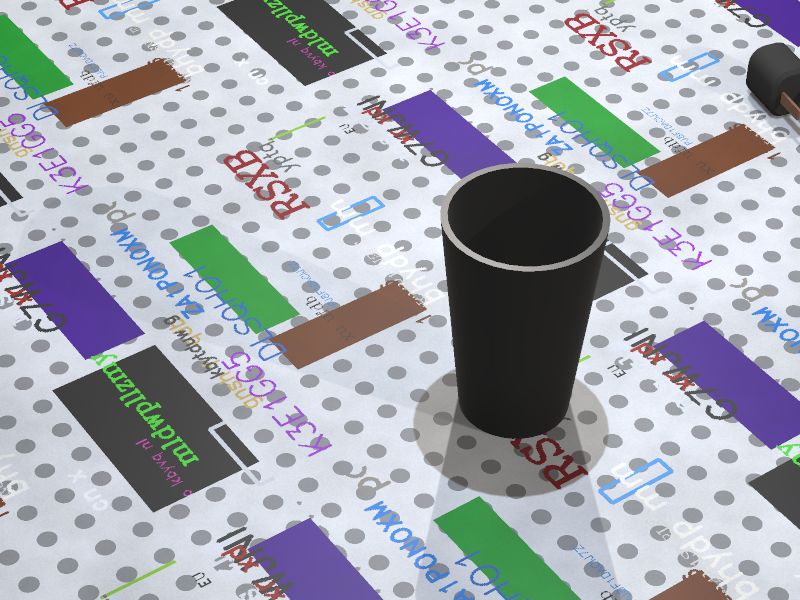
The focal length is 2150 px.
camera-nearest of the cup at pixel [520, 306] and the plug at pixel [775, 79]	the cup
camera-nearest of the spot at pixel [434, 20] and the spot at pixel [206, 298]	the spot at pixel [206, 298]
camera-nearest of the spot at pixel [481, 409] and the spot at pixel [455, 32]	the spot at pixel [481, 409]
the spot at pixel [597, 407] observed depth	93.7cm
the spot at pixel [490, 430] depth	92.2cm
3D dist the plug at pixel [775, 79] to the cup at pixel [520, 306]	28.3cm
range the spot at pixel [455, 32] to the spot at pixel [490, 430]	30.2cm
